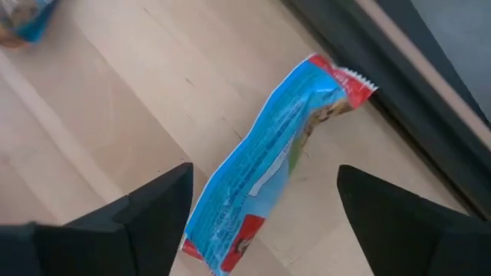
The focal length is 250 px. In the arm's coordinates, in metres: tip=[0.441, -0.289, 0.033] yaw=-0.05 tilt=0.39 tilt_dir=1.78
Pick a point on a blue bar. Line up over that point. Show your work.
Blue bar: at (268, 161)
Spot straight below the gripper: (269, 175)
Offset right in the image ≈ 0.001 m
Offset up in the image ≈ 0.007 m
Image right, in the arm's axes = (cos(yaw), sin(yaw)) = (cos(-0.05), sin(-0.05)) = (0.999, -0.050)
Image up, in the arm's axes = (-sin(yaw), cos(yaw)) = (0.050, 0.999)
Move = offset right × image right + offset up × image up = 0.001 × (0.999, -0.050) + 0.007 × (0.050, 0.999) = (0.001, 0.007) m
Target = tip + move = (0.441, -0.289) + (0.001, 0.007) = (0.442, -0.282) m
Distance to move = √(0.001² + 0.007²) = 0.007 m
Lined up already (within 0.02 m)? 0.007 < 0.02, so yes
